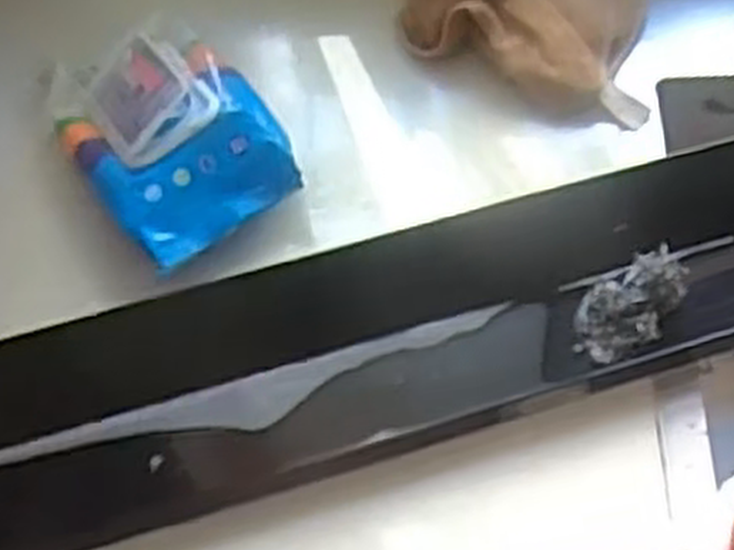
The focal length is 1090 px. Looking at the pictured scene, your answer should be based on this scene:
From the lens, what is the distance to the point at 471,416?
0.542 m

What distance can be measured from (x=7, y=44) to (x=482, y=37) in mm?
281

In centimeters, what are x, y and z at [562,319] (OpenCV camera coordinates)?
(10.2, 2.3, 56.1)

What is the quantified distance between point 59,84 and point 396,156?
203 mm

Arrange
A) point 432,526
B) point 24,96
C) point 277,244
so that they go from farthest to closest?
point 24,96, point 277,244, point 432,526

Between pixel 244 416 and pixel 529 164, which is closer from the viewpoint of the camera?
pixel 244 416

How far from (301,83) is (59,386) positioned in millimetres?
255

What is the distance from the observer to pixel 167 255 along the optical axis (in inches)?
22.88

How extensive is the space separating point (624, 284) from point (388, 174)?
153mm

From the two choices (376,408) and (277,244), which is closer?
(376,408)

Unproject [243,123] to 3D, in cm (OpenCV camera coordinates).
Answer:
(-6.7, -8.4, 61.1)

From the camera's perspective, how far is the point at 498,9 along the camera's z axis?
2.107 ft

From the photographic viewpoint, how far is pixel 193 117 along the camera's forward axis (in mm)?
599

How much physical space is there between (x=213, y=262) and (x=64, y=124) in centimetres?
12.7

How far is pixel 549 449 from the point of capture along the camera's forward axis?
52.5 cm

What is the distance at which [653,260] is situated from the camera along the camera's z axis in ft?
1.824

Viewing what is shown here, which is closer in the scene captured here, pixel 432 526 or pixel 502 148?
pixel 432 526

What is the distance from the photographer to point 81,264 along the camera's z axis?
61.7 cm

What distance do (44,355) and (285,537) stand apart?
27.4 centimetres

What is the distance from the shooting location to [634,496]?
0.512 m

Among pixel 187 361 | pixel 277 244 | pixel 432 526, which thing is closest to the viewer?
pixel 432 526

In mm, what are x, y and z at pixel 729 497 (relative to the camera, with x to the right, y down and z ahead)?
(172, 106, 504)

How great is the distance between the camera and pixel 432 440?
1.766 ft
